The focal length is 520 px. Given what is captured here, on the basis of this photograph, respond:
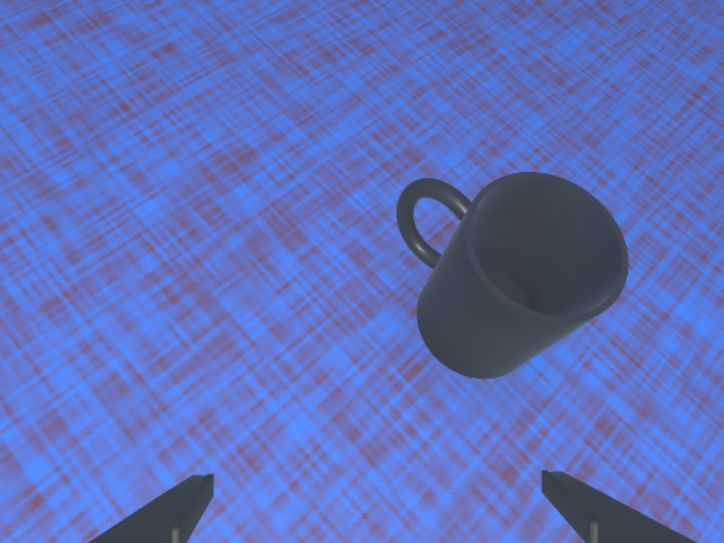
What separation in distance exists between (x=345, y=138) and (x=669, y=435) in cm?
27.4

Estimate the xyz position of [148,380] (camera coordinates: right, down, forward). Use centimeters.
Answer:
(-11.4, 5.8, 28.0)

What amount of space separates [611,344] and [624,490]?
0.275ft

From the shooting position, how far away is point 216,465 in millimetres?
267

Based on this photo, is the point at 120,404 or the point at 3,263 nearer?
the point at 120,404

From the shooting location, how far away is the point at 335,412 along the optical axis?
284 mm

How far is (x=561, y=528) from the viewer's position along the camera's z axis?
273mm

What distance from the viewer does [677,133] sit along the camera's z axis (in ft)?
1.32

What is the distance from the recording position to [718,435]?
30.4 centimetres

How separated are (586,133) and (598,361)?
7.00 inches

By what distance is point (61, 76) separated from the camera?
35.7cm

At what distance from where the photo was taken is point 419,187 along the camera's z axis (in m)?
0.26

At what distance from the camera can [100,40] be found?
1.228 feet

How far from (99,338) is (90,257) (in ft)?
0.17

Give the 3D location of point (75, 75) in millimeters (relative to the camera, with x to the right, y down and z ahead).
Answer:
(-195, -133, 359)

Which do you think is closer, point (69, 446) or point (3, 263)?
point (69, 446)
